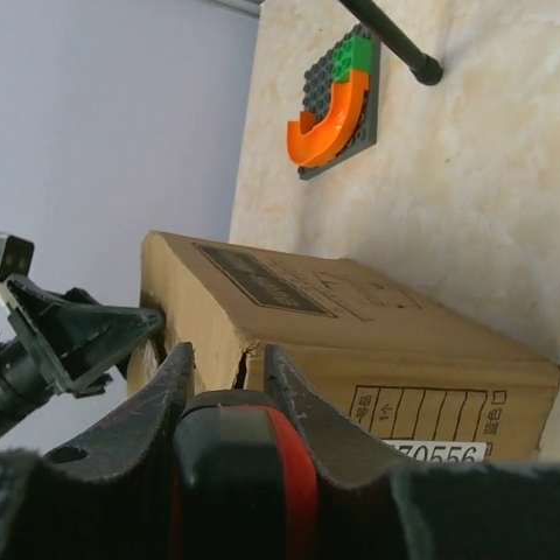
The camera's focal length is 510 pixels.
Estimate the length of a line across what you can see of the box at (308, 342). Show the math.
Actual size ~ 24.3 cm
Opposite edges: (162, 310), (553, 397)
Size in pixels = sqrt((553 - 162)**2 + (397 - 310)**2) = 401 px
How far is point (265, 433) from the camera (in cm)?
8.1
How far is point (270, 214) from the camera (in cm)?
65.2
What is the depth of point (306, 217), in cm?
55.5
